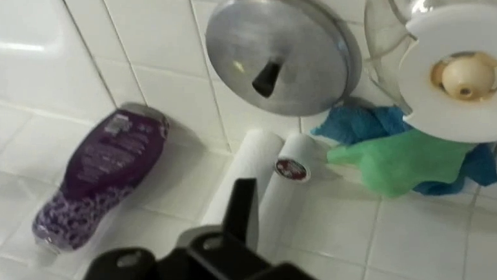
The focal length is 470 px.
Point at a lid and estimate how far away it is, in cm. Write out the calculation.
Pixel: (277, 44)
Endpoints: (210, 19), (347, 84)
Size in pixels = √((347 - 210)² + (84 - 19)²) = 152 px
Actual size ≈ 15.1 cm
Depth = focal length × actual size / size in pixels = 470 × 15.1 / 152 = 46.7 cm
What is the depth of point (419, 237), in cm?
57.9
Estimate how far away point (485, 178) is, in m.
0.507
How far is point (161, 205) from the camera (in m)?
0.637
